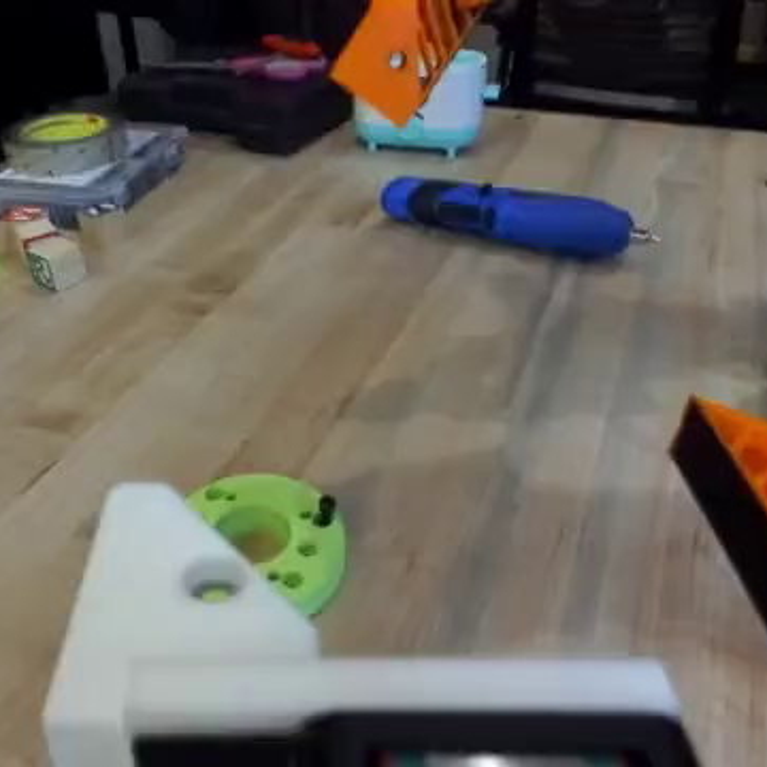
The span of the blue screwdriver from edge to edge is 1.6 inches.
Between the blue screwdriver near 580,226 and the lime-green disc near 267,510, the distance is 14.1 inches.
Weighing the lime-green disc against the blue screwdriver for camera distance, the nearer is the lime-green disc.
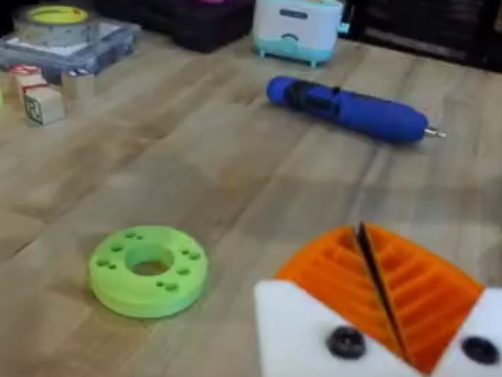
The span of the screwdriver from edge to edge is 1.7 inches.
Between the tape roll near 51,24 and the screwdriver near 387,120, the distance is 17.8 inches.
